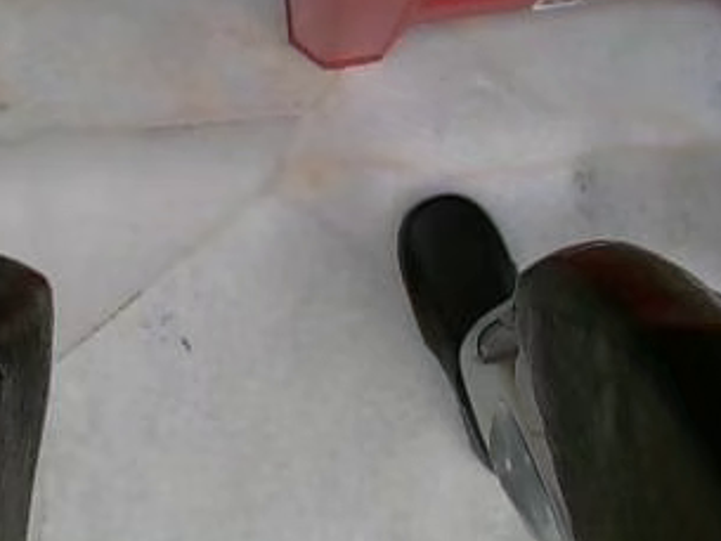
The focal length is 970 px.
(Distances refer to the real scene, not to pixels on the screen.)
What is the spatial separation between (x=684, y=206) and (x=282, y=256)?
26.6 centimetres

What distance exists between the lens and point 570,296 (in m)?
0.094

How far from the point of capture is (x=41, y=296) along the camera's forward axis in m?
0.094

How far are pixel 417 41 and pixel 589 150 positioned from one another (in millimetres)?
134

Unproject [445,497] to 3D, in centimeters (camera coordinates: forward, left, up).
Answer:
(67.9, -5.6, -15.5)

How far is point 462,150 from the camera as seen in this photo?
656mm

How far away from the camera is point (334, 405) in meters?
0.670

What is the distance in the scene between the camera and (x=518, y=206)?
66.3cm

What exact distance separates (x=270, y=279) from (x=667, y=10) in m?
0.313

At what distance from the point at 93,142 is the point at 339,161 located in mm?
169

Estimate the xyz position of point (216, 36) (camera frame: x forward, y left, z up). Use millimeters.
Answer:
(639, 97, 157)

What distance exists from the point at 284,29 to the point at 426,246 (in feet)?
0.565

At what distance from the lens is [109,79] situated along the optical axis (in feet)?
2.102

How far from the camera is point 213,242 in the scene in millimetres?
656

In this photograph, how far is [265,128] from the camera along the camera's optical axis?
64.8 centimetres

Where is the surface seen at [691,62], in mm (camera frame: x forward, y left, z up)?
(658, -213, 136)

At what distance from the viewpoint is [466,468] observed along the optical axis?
2.222 ft

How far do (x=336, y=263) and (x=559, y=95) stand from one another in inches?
7.21
